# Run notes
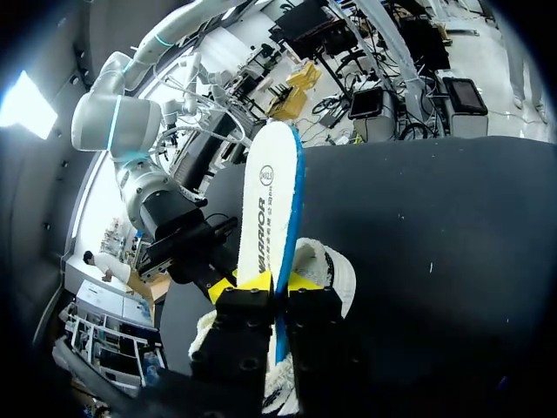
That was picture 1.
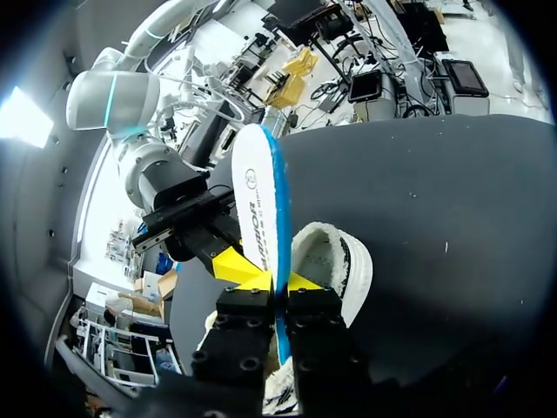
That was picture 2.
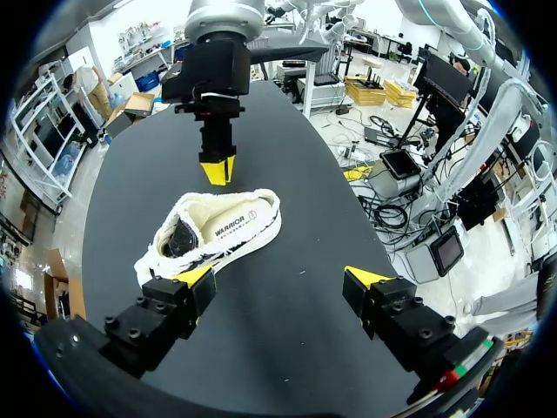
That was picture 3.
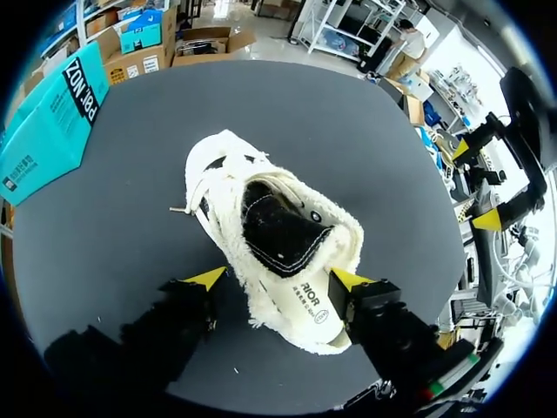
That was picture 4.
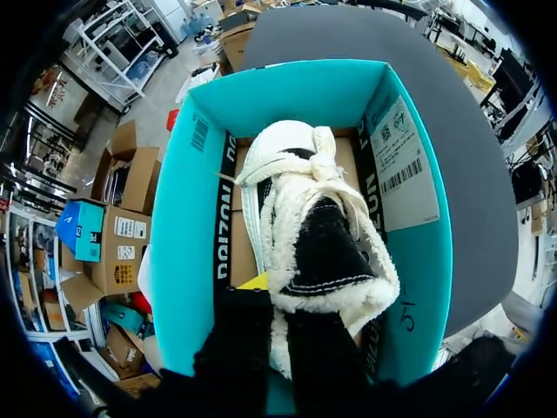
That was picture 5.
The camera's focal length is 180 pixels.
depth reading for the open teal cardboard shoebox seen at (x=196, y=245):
16.8 centimeters.
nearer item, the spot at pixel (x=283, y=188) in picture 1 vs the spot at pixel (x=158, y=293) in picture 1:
The spot at pixel (x=283, y=188) in picture 1.
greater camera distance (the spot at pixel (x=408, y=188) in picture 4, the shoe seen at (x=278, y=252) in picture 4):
The spot at pixel (x=408, y=188) in picture 4.
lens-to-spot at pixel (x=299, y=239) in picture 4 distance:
9.5 centimeters.
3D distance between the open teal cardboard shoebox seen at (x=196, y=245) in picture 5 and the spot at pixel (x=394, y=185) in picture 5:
20.0 centimeters.
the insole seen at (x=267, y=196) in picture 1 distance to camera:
10.4 centimeters.
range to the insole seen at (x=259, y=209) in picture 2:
10.6 centimeters.
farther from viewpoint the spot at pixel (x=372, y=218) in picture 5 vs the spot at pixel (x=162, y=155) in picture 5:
The spot at pixel (x=162, y=155) in picture 5.
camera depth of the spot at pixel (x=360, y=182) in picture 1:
20.3 centimeters.
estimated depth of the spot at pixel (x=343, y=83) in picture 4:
39.7 centimeters.
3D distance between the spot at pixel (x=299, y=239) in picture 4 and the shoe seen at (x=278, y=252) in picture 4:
1.3 centimeters.
